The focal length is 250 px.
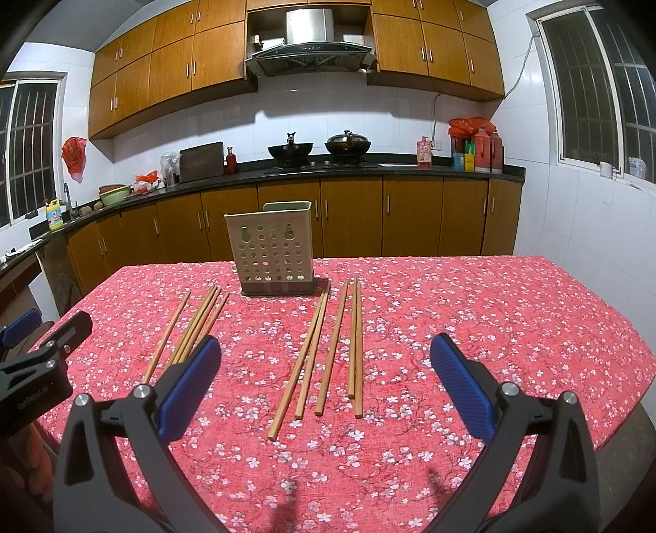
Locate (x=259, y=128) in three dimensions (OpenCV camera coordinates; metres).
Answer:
(-0.546, -1.111, 1.754)

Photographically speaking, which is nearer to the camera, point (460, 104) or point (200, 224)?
point (200, 224)

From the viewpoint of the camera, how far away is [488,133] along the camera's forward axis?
1494 millimetres

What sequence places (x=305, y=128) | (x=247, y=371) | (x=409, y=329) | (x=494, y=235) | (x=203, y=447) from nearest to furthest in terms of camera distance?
(x=203, y=447) < (x=247, y=371) < (x=409, y=329) < (x=494, y=235) < (x=305, y=128)

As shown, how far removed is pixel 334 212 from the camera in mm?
1501

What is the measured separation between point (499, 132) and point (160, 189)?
2923mm

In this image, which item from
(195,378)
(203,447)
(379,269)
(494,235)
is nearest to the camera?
(195,378)

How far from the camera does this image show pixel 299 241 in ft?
1.240

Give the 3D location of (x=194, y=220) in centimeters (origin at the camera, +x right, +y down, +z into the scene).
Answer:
(-86.8, -30.4, 146.2)

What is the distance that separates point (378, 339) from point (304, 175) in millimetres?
1274

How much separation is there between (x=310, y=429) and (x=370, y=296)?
24.8cm

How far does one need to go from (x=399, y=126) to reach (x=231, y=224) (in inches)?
76.28

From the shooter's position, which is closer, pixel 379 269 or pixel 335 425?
pixel 335 425

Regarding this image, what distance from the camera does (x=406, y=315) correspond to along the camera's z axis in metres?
0.351

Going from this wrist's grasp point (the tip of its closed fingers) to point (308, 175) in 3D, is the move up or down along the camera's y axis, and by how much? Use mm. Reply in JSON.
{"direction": "up", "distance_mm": 573}

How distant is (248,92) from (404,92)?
128.0 cm

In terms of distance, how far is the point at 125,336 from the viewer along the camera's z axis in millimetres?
297

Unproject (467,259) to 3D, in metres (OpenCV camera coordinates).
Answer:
(0.329, -0.018, 0.528)

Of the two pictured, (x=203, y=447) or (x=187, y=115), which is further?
(x=187, y=115)

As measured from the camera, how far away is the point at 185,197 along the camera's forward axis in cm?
139.3

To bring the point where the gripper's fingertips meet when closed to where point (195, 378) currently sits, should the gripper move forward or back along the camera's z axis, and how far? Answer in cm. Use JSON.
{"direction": "back", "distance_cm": 4.8}

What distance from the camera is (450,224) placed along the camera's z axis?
5.106 feet

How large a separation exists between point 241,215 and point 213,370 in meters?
0.294

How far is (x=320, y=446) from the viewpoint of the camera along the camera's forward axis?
0.583ft

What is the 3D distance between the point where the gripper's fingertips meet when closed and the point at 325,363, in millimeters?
161

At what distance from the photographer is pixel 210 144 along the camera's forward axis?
5.715ft

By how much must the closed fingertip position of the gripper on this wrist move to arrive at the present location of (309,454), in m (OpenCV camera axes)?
(-0.016, 0.122, 0.041)
